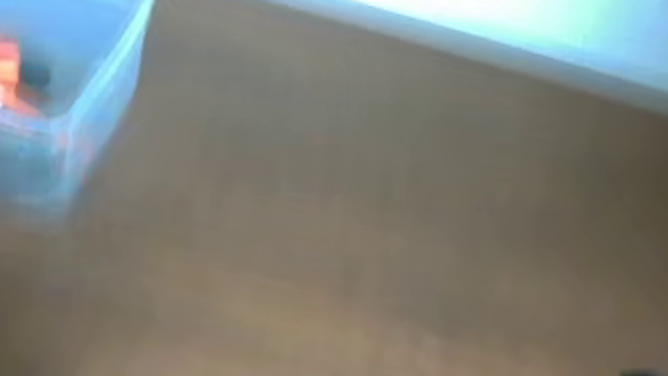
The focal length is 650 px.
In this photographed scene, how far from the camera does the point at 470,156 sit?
2.014ft

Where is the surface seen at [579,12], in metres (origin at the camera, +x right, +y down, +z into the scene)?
(0.277, -0.198, 0.738)

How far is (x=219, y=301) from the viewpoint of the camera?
1.443ft

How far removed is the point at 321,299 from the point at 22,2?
346mm

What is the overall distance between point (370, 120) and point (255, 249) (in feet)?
0.651

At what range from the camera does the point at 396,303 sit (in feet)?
1.569

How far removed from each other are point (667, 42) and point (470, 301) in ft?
1.490

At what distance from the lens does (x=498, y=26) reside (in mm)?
764

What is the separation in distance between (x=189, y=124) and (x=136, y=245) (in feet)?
0.449

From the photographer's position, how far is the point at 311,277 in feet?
1.553

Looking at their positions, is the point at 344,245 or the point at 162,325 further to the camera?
the point at 344,245

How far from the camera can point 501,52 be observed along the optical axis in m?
0.759

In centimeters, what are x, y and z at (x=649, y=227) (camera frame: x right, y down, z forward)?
(28.9, 3.6, 61.0)

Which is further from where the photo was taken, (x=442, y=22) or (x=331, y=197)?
(x=442, y=22)

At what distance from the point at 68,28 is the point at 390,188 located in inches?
12.00

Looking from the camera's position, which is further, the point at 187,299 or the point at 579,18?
the point at 579,18

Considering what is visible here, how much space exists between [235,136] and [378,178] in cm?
12.9

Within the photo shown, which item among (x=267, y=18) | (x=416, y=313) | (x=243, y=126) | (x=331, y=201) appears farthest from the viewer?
(x=267, y=18)

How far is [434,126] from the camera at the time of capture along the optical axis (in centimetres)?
63.1

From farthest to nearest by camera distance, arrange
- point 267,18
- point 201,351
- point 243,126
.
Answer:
1. point 267,18
2. point 243,126
3. point 201,351

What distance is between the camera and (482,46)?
2.487 feet

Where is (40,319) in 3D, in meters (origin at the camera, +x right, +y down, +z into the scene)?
(-0.185, 0.083, 0.398)

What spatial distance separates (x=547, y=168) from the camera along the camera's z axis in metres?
0.632
